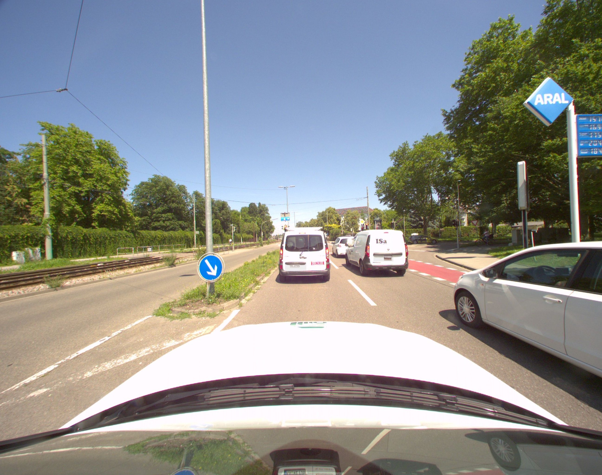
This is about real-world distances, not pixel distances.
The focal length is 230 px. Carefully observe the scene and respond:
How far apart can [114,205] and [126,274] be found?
21.7m

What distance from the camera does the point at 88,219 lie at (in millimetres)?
27712

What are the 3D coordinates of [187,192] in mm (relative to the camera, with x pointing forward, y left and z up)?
(46309, 24284, 8925)

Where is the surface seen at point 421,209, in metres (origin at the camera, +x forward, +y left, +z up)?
(38.79, -19.97, 4.56)

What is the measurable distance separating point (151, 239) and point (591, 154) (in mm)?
41254

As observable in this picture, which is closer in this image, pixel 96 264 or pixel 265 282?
pixel 265 282

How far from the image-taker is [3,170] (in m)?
28.3

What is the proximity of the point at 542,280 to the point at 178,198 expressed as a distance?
49315mm

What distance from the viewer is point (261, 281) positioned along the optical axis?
7.70 m

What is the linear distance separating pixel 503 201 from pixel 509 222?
5143 millimetres

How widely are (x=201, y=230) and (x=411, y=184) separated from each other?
48369 mm

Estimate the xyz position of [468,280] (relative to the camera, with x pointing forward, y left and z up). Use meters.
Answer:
(3.76, -2.73, -0.74)

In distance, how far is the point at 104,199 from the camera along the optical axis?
25.1 meters

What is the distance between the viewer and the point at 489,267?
3333 millimetres

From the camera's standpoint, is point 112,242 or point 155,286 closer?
point 155,286

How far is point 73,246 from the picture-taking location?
69.7 ft

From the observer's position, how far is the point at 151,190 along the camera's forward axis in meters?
47.7

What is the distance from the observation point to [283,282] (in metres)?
7.57

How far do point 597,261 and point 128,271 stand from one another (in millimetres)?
16234

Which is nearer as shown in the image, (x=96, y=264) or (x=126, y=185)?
(x=96, y=264)

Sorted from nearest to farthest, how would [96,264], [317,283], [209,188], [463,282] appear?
[463,282] < [209,188] < [317,283] < [96,264]

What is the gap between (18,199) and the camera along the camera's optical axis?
28727 millimetres

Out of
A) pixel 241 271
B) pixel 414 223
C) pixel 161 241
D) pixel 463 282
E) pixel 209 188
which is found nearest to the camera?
pixel 463 282
